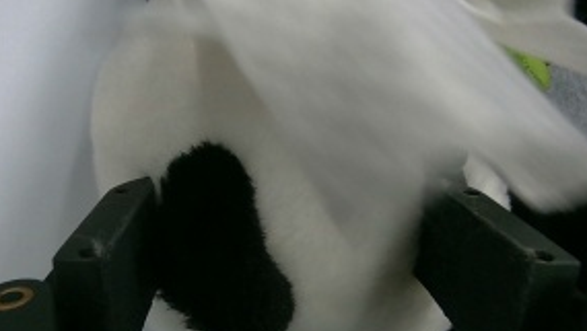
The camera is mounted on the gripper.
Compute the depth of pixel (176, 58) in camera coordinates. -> approximately 9.7 centimeters
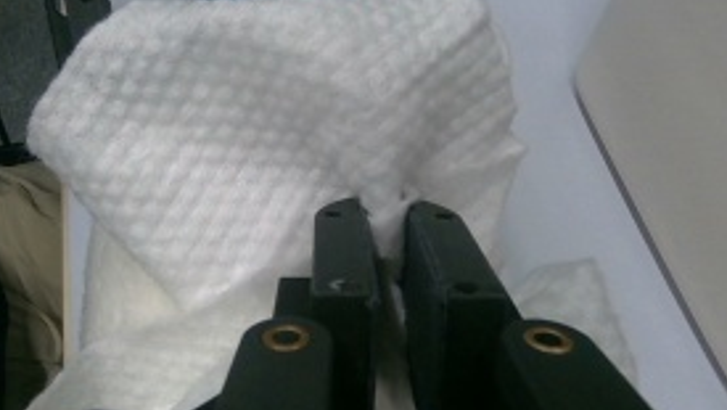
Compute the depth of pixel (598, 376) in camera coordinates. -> approximately 6.4 centimeters
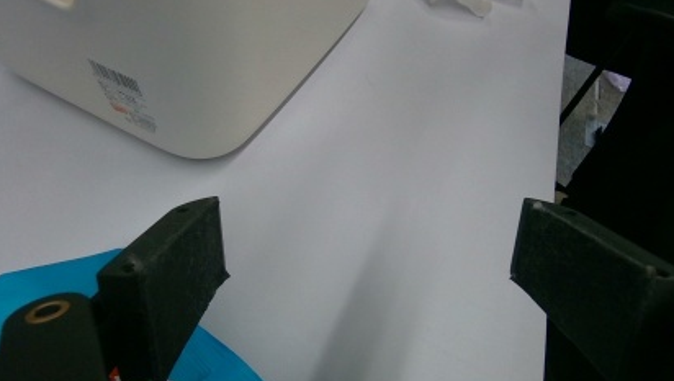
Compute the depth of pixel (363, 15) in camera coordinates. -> approximately 31.3 centimeters
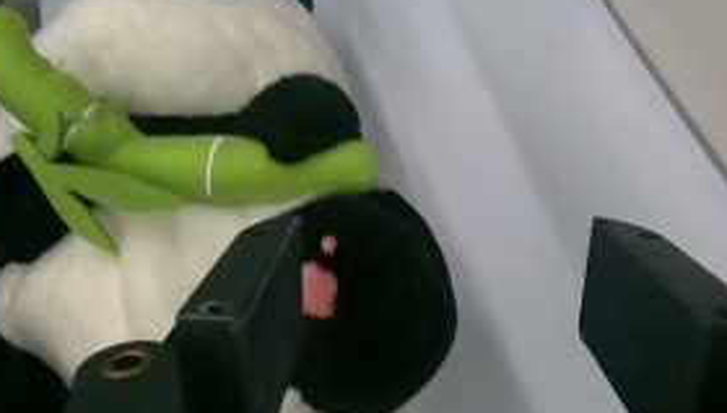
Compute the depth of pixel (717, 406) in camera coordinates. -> approximately 6.9 centimeters
